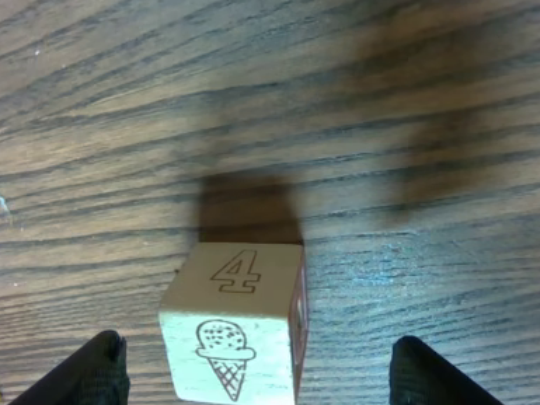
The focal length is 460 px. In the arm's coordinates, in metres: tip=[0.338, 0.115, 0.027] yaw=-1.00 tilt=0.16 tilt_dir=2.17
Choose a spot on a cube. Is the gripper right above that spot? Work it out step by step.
Cube: pixel (233, 320)
Where the gripper would land: (271, 346)
Offset right in the image ≈ -0.008 m
Offset up in the image ≈ 0.005 m
Image right, in the arm's axes = (cos(yaw), sin(yaw)) = (cos(-1.00), sin(-1.00)) = (0.540, -0.841)
Image up, in the arm's axes = (-sin(yaw), cos(yaw)) = (0.841, 0.540)
Move = offset right × image right + offset up × image up = -0.008 × (0.540, -0.841) + 0.005 × (0.841, 0.540) = (0.000, 0.009) m
Goal = tip + move = (0.338, 0.115) + (0.000, 0.009) = (0.338, 0.124) m
Distance to move = √(0.000² + 0.009²) = 0.009 m
Lined up (within 0.02 m)? 0.009 < 0.02, so yes
